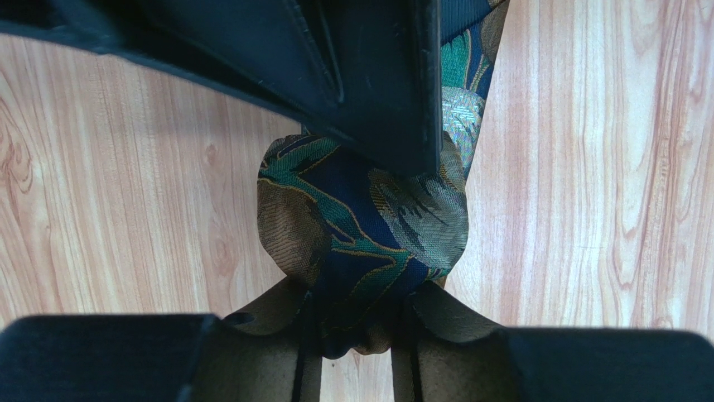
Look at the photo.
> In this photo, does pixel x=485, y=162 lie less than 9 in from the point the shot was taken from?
yes
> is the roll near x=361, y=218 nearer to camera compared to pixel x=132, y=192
yes
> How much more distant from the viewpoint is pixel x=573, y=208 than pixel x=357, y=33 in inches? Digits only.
3.6
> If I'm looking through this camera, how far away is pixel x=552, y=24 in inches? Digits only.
5.7
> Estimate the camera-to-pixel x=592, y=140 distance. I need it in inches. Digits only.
6.0
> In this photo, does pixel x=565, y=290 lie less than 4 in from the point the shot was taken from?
no
